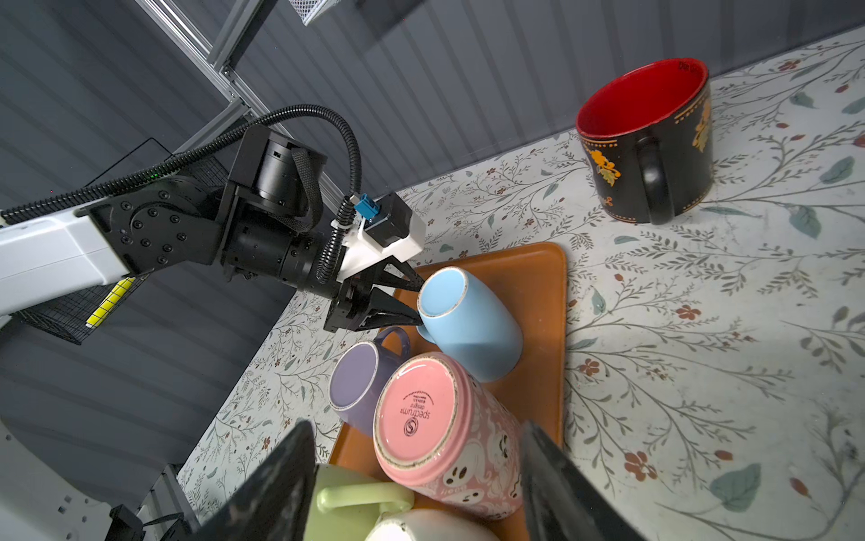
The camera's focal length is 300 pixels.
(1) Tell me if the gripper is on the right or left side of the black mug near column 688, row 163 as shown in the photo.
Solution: left
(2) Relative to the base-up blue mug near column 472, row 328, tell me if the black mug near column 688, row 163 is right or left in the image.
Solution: right
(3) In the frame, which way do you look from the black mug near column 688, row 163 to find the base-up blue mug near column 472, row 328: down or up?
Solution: down
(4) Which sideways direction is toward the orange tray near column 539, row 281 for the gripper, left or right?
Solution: right
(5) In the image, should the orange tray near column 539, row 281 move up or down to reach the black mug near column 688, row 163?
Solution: up
